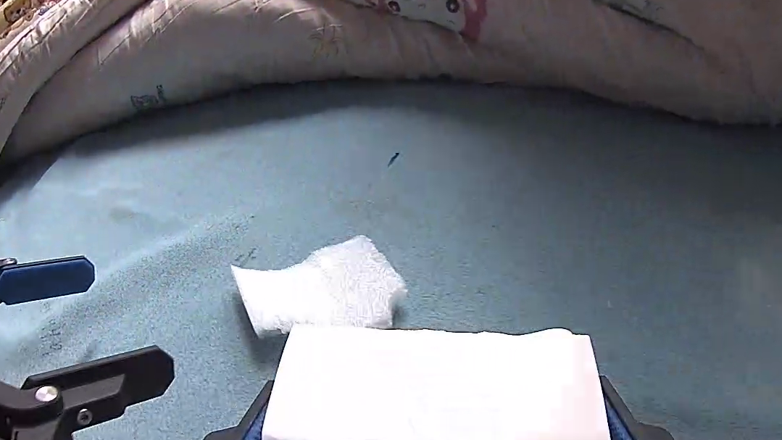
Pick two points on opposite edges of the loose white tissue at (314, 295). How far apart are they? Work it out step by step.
Actual size ≈ 7.1 cm
Edge pixels: (247, 312), (400, 275)
Apparent size = √((400 - 247)² + (312 - 275)²) = 157 px
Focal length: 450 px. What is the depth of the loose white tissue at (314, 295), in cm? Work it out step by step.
Distance = focal length × actual size / apparent size = 450 × 7.1 / 157 = 20.4 cm
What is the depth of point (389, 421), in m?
0.10
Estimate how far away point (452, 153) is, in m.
0.28
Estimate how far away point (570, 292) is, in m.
0.20
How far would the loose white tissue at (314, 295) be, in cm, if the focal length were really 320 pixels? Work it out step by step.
Distance = focal length × actual size / apparent size = 320 × 7.1 / 157 = 14.5 cm
